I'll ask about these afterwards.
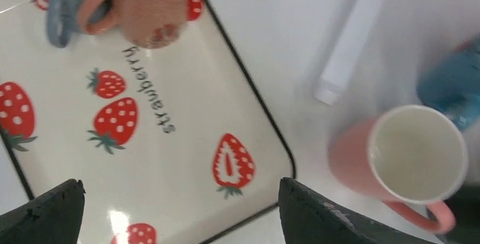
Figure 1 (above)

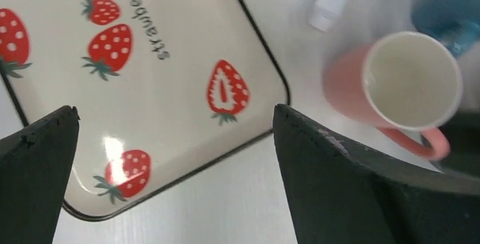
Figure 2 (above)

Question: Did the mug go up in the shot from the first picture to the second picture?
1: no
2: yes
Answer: 2: yes

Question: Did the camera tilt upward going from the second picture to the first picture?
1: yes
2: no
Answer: 1: yes

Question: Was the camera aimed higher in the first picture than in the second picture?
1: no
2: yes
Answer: 2: yes

